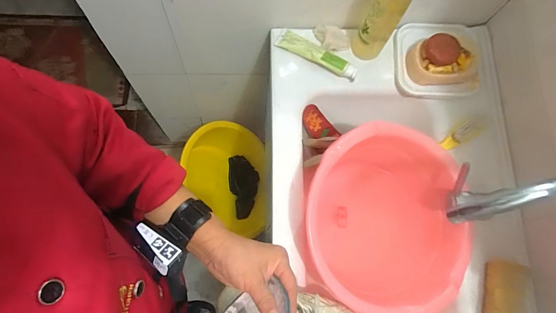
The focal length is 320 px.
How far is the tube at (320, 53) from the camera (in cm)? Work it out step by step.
Endpoints: (279, 36), (355, 74)
Physical size ≈ 18.3 cm
Apparent size = √((355 - 279)² + (74 - 36)²) = 85 px
Distance from the camera = focal length · physical size / apparent size = 320 · 18.3 / 85 = 68.9 cm
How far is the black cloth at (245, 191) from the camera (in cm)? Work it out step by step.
Endpoints: (242, 155), (242, 220)
Physical size ≈ 23.1 cm
Apparent size = 220 - 155 = 65 px
Distance from the camera = focal length · physical size / apparent size = 320 · 23.1 / 65 = 113.7 cm
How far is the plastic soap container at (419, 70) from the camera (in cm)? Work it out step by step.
Endpoints: (394, 61), (478, 61)
Physical size ≈ 17.6 cm
Apparent size = 478 - 394 = 84 px
Distance from the camera = focal length · physical size / apparent size = 320 · 17.6 / 84 = 67.0 cm
